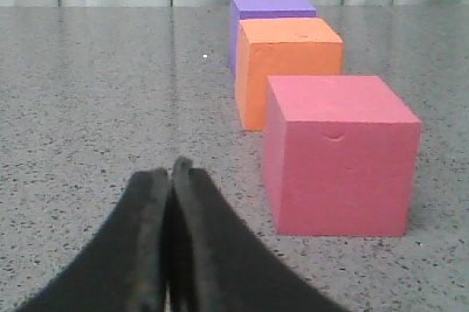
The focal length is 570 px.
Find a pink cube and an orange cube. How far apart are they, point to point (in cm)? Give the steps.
Pink cube: pixel (339, 132), depth ≈ 25.4 cm
Orange cube: pixel (275, 47), depth ≈ 36.1 cm
Difference across the image ≈ 4.4 cm
Depth difference = 36.1 - 25.4 = 10.7 cm
Distance = √(difference across the image² + depth difference²) = √(4.4² + 10.7²) = 11.6 cm
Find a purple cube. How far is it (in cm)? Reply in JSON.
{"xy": [254, 6], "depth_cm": 46.3}
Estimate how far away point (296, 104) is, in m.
0.271
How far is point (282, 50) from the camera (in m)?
0.362
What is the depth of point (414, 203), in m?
0.300
